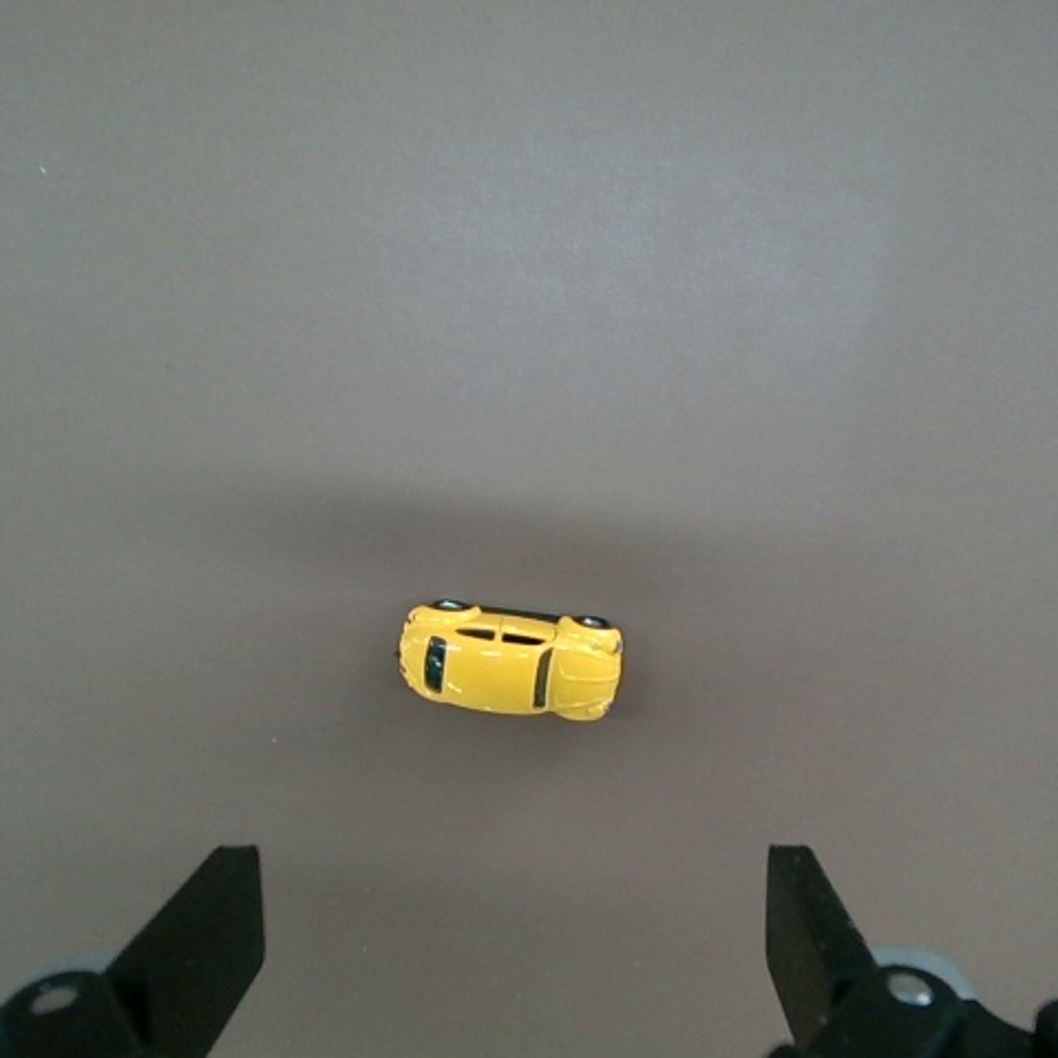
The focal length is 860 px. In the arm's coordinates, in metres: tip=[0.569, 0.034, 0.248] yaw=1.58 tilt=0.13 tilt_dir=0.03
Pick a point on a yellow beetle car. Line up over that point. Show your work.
Yellow beetle car: at (502, 661)
Spot straight below the gripper: (547, 555)
Error right in the picture: about -0.020 m
Error up in the picture: about -0.039 m
Picture right, in the arm's axes = (cos(yaw), sin(yaw)) = (cos(1.58), sin(1.58)) = (-0.009, 1.000)
Picture up, in the arm's axes = (-sin(yaw), cos(yaw)) = (-1.000, -0.009)
Move = error right * picture right + error up * picture up = -0.020 * (-0.009, 1.000) + (-0.039) * (-1.000, -0.009) = (0.039, -0.020) m
New position = tip + move = (0.569, 0.034) + (0.039, -0.020) = (0.608, 0.014) m
Length of the move = sqrt(0.039^2 + (-0.020)^2) = 0.044 m
Lined up before the move (within 0.02 m)? 0.044 >= 0.02, so no
